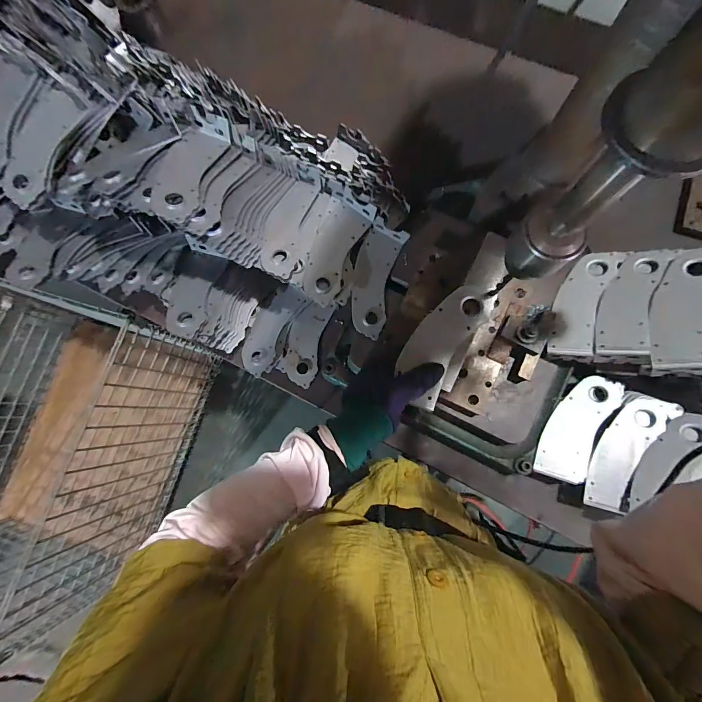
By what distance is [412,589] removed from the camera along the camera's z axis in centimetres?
22.2

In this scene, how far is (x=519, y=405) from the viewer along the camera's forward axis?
1.777ft

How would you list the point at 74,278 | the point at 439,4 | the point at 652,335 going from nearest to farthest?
1. the point at 652,335
2. the point at 74,278
3. the point at 439,4

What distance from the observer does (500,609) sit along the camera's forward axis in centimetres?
21.3

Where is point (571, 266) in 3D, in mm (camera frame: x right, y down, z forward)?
(353, -136, 570)

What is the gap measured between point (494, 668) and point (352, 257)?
0.506 metres

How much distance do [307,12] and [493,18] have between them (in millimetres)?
611

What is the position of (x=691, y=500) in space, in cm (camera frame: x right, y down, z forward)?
(20.4, 9.0, 21.3)

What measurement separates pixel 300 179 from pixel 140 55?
385 mm

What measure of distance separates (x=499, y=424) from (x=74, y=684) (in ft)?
1.695

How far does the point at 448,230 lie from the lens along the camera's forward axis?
1.979 feet

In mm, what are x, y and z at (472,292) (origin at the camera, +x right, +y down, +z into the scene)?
(154, -74, 451)

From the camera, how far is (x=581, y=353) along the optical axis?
52.2cm

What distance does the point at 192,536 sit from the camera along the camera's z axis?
0.317m

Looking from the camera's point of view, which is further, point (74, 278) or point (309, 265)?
point (74, 278)

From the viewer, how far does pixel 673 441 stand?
1.673 feet

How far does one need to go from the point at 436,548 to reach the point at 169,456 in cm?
111.4

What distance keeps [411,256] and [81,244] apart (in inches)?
22.00

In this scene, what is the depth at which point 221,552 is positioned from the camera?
31.4 cm

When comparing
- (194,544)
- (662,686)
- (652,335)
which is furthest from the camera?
(652,335)

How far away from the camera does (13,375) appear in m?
1.140

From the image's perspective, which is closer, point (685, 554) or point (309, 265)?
point (685, 554)

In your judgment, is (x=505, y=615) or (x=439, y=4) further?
(x=439, y=4)
